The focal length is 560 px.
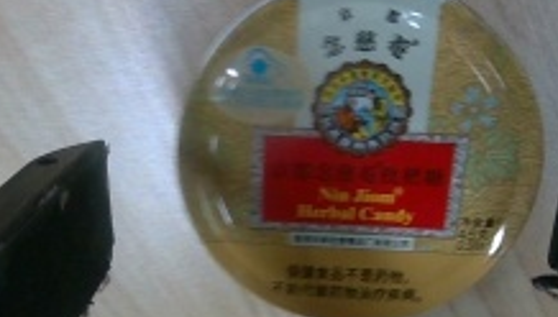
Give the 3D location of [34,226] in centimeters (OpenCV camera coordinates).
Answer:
(-3.1, 0.9, 7.1)

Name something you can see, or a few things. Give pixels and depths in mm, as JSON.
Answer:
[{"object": "candy tin", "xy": [362, 146], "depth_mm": 104}]

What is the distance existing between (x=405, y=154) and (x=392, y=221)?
0.046 feet

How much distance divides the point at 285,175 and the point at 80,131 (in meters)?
0.055

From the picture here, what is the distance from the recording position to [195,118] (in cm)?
10.5

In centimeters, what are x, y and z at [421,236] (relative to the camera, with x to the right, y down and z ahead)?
(2.8, 1.5, 11.0)

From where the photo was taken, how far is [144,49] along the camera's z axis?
124mm

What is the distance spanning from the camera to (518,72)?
9.9cm

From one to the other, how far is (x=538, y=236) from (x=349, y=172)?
2.30 inches

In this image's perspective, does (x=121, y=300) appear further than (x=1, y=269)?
Yes

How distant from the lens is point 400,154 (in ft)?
0.342

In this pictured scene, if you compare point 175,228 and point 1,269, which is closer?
point 1,269

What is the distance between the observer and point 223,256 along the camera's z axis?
0.114 meters

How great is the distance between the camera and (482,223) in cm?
10.8

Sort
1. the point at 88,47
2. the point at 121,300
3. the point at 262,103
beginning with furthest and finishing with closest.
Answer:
the point at 121,300 > the point at 88,47 > the point at 262,103

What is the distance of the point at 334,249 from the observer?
4.41 inches

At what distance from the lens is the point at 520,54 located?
120 millimetres
